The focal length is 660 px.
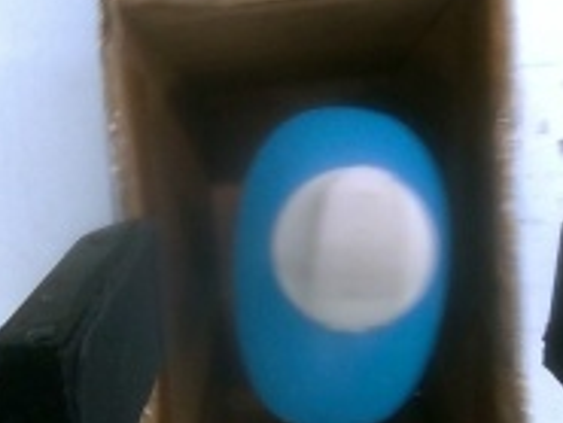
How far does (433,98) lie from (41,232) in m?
0.214

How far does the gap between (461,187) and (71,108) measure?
0.218 m

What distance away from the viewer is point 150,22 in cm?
17.8

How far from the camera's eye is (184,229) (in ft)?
0.758

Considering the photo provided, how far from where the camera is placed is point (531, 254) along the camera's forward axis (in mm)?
326

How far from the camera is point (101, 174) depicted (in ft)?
1.105

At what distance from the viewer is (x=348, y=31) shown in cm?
21.4

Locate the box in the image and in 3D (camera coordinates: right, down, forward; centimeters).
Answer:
(494,159), at (5.3, -1.3, 16.5)

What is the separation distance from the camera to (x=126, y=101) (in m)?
0.167

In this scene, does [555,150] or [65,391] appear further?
[555,150]

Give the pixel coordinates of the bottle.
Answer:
[342,266]

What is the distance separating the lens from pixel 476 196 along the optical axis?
181mm

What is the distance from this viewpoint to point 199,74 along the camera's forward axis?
258 mm

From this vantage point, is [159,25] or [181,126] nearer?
[159,25]

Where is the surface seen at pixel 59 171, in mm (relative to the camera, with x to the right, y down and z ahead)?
(-113, -20, 338)

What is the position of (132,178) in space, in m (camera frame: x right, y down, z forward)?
(-0.038, -0.008, 0.167)

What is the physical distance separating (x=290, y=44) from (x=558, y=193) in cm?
17.5

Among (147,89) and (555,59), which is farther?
(555,59)

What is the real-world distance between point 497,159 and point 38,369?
12.7 cm
